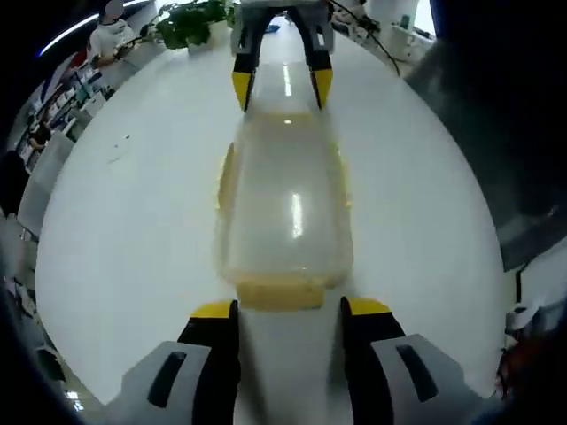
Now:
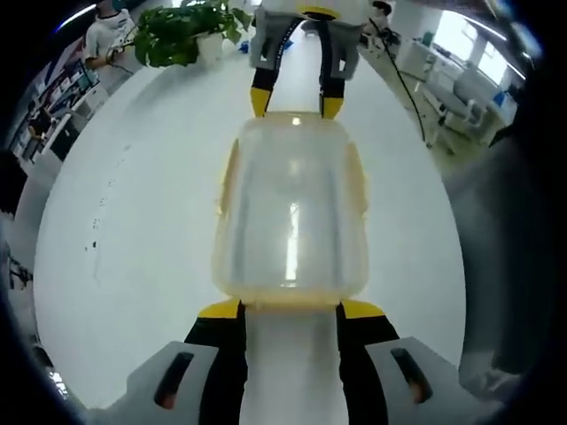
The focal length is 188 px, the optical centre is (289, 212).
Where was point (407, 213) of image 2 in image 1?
[374, 83]
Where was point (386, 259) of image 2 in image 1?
[363, 95]
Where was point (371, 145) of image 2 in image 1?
[342, 61]
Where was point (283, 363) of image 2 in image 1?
[298, 138]
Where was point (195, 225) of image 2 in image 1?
[226, 92]
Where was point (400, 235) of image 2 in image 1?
[370, 89]
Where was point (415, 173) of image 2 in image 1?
[377, 72]
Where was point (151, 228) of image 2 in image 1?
[189, 104]
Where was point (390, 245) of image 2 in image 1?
[363, 91]
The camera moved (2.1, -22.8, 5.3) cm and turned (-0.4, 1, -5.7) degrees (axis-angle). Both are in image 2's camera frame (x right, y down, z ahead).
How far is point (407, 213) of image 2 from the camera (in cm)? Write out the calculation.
Match in image 1: (374, 83)
Lens distortion: too large to triangulate
Depth by eye ≈ 21.3 cm
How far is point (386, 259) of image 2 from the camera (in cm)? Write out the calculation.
Match in image 1: (363, 95)
Lens distortion: too large to triangulate
Depth by eye ≈ 18.8 cm
